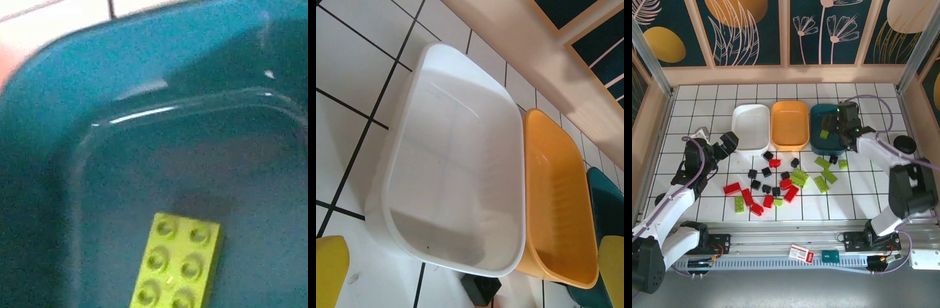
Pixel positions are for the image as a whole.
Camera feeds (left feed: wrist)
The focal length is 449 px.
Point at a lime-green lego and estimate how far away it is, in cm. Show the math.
Location: (171, 285)
Edges: (137, 279), (205, 297)
Size in pixels = sqrt((205 - 137)**2 + (297 - 279)**2) = 70 px
Real size ~ 3.2 cm
Depth = focal length * real size / size in pixels = 449 * 3.2 / 70 = 20.5 cm
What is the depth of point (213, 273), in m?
0.203
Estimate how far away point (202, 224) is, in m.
0.203
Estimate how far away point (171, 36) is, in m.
0.203
